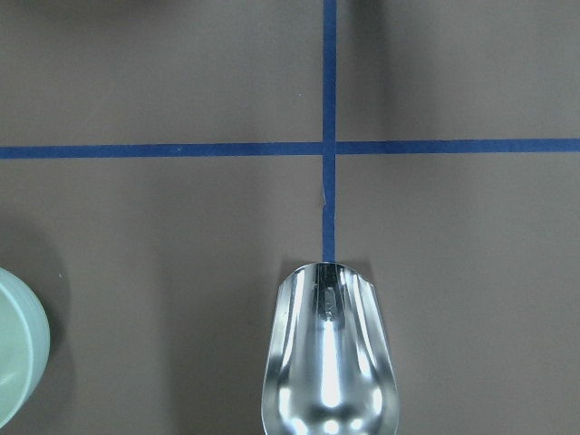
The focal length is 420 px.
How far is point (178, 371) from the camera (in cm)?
34.5
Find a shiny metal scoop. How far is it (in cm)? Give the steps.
Location: (331, 363)
Edge pixels: (268, 348), (387, 348)
Apparent span = 387 - 268 = 119 px
Actual span ~ 9.0 cm
Distance = focal length * actual span / apparent span = 420 * 9.0 / 119 = 31.8 cm
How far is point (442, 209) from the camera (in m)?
0.33
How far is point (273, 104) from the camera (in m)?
0.33
